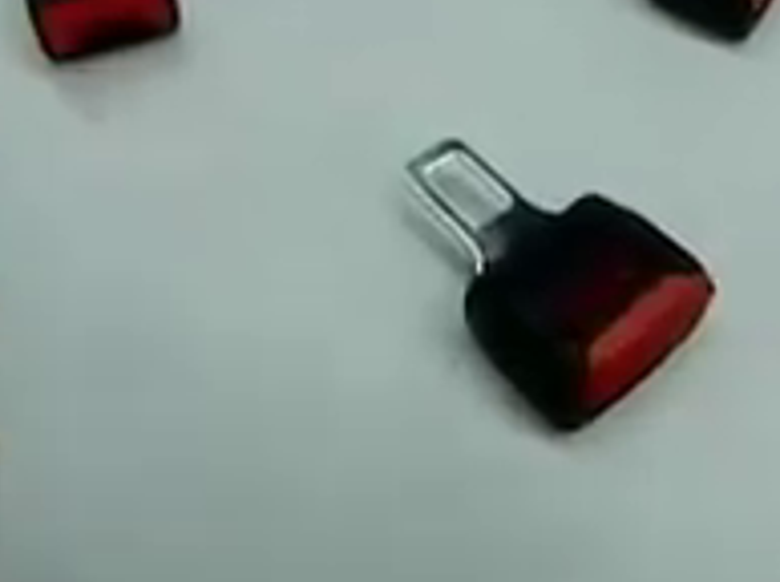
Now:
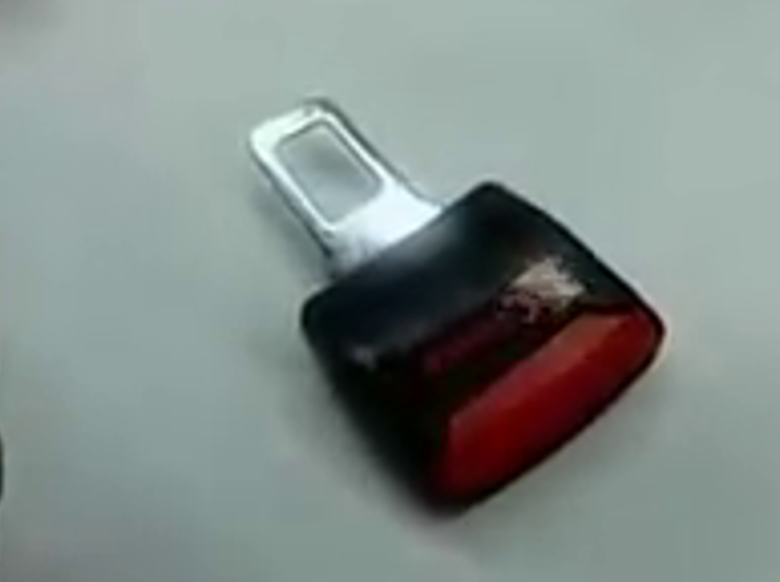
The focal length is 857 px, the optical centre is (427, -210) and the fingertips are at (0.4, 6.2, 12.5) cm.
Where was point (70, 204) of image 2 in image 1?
[249, 225]
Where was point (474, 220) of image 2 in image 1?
[580, 222]
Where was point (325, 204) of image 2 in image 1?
[465, 217]
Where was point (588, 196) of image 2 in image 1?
[656, 204]
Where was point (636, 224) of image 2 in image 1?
[692, 225]
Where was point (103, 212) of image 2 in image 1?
[281, 230]
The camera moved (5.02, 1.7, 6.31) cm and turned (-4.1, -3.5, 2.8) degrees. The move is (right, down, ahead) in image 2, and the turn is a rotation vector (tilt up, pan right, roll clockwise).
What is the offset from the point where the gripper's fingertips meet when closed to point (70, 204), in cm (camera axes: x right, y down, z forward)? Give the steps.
Match in image 1: (249, 225)
Lens distortion: too large to triangulate
Depth by eye ≈ 16.6 cm
Right of the camera ≈ -8.1 cm
Down from the camera ≈ 9.4 cm
Offset = (right, down, depth) − fingertips = (-8.1, 9.4, 16.6) − (0.4, 6.2, 12.5) = (-8.5, 3.2, 4.1) cm
Is that point where the fingertips would close? no
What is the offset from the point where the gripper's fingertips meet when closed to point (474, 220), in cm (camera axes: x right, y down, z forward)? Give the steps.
Match in image 1: (580, 222)
Lens distortion: too large to triangulate
Depth by eye ≈ 13.8 cm
Right of the camera ≈ 0.8 cm
Down from the camera ≈ 7.6 cm
Offset = (right, down, depth) − fingertips = (0.8, 7.6, 13.8) − (0.4, 6.2, 12.5) = (0.4, 1.4, 1.3) cm
Is that point where the fingertips would close? maybe
